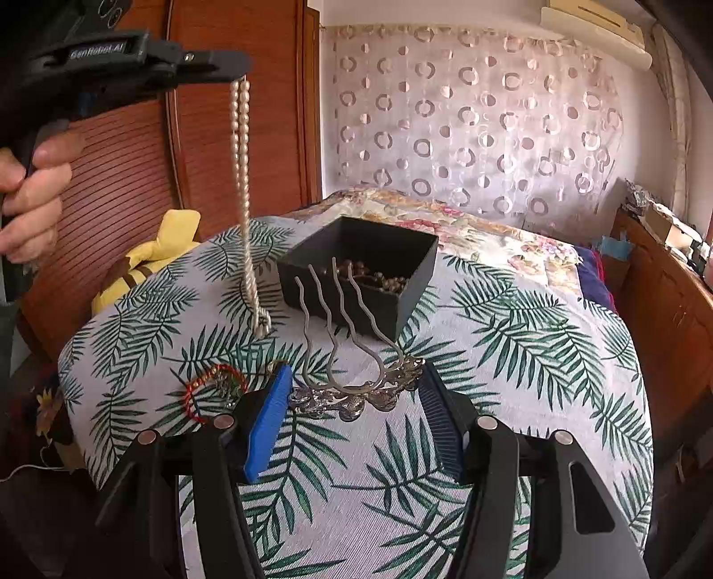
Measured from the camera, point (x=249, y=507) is 12.8 cm away.
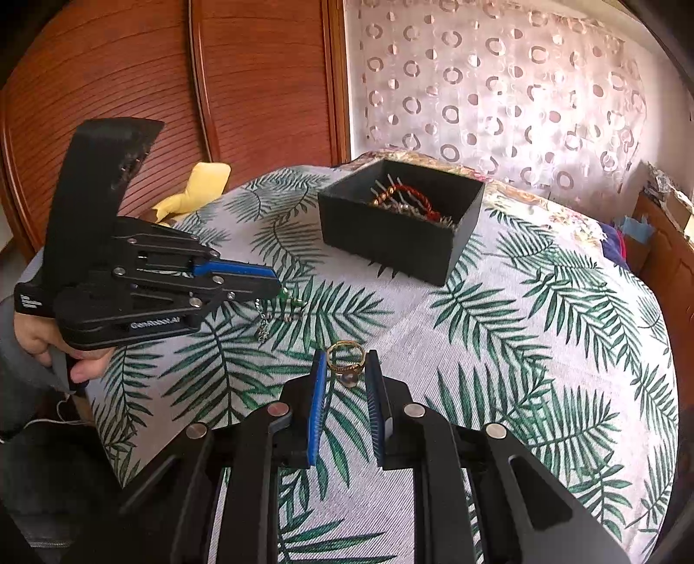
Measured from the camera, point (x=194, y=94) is 60.1 cm away.
